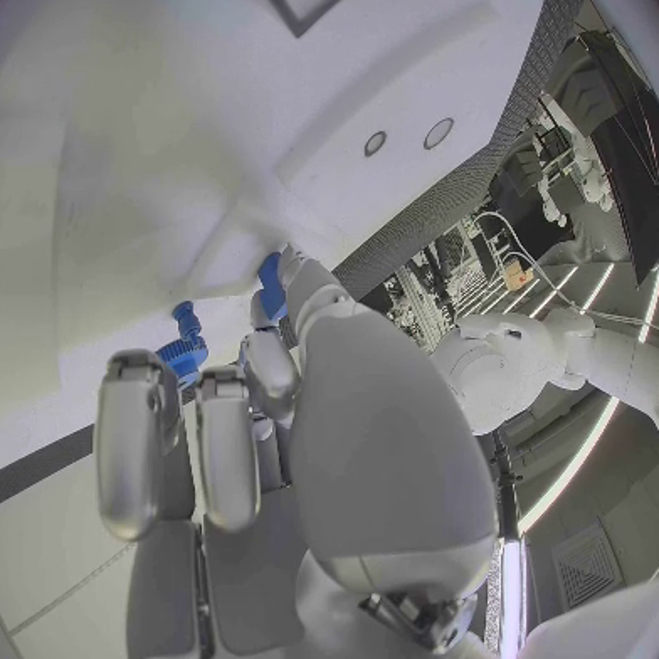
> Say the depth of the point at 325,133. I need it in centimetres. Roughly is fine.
8 centimetres
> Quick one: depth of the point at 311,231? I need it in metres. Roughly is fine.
0.14 metres
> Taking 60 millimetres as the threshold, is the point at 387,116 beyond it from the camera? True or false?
true
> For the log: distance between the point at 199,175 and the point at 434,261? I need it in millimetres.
778 millimetres
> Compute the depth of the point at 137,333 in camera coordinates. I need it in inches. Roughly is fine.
4 inches
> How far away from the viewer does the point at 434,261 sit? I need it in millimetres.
716 millimetres
